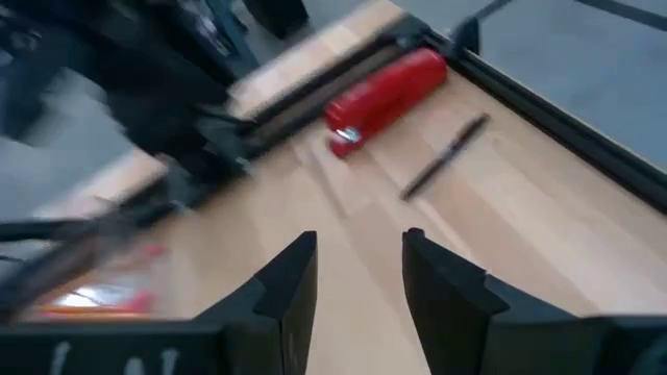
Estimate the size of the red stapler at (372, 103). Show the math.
Physical span ≈ 16.8 cm
Opposite edges: (333, 133), (439, 54)
Span in pixels = √((439 - 333)² + (133 - 54)²) = 132 px
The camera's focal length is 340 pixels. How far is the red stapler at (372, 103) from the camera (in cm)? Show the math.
Depth = focal length · physical span / span in pixels = 340 · 16.8 / 132 = 43.3 cm
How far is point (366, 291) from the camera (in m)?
0.34
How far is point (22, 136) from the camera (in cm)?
16.4
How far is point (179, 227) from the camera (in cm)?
47.9
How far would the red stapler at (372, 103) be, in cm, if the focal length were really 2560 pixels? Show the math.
Depth = focal length · physical span / span in pixels = 2560 · 16.8 / 132 = 325.8 cm
